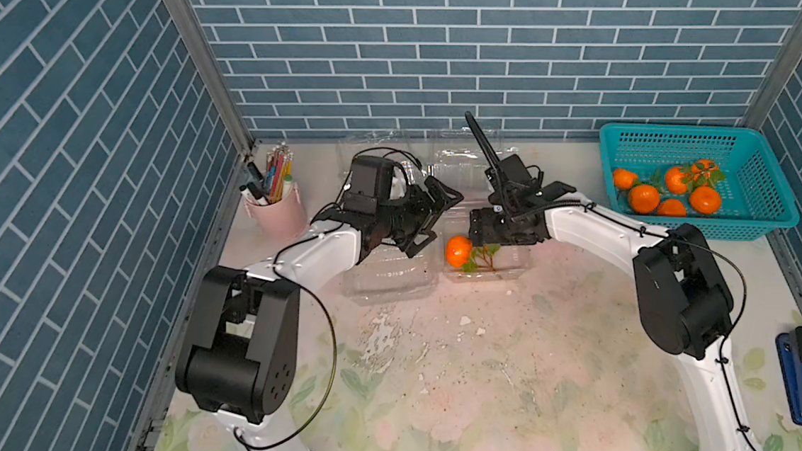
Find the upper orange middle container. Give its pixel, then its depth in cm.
(675, 176), 109.6 cm
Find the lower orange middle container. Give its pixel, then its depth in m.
(706, 166), 1.104 m
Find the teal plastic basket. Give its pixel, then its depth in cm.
(755, 202), 108.4 cm
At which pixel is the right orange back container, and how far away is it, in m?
(704, 200), 1.079 m
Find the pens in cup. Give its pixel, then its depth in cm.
(266, 187), 100.5 cm
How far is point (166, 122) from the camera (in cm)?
97.2
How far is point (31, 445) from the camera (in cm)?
66.0
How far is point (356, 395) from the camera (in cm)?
86.6
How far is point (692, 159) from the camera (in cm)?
116.3
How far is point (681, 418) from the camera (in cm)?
84.1
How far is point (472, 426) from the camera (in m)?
0.834
